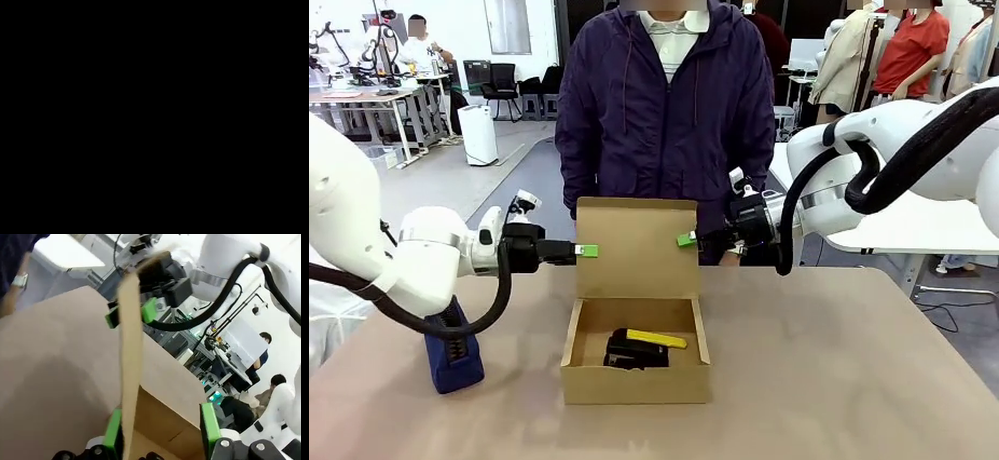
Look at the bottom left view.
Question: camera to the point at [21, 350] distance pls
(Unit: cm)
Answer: 33.4

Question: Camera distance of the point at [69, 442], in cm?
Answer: 27.7

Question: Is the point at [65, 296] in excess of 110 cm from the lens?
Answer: no

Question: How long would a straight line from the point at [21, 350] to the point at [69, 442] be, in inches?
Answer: 6.8

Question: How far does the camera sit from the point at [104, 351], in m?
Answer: 0.531

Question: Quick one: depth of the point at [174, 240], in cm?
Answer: 350.2

